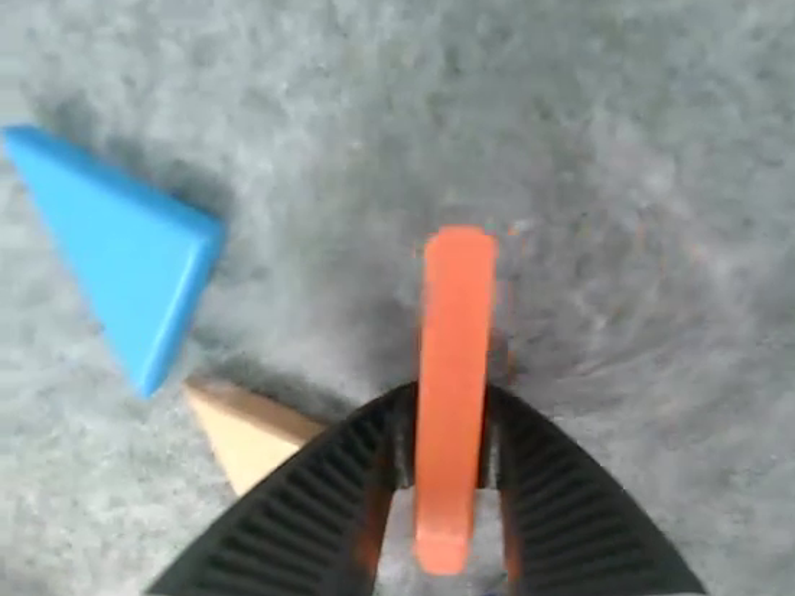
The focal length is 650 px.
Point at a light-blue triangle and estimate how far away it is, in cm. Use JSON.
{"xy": [123, 267], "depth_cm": 10.5}
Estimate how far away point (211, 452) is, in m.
0.129
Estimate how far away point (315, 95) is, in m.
0.103
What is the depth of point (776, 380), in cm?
11.5
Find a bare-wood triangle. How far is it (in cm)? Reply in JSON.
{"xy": [246, 427], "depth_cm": 11.6}
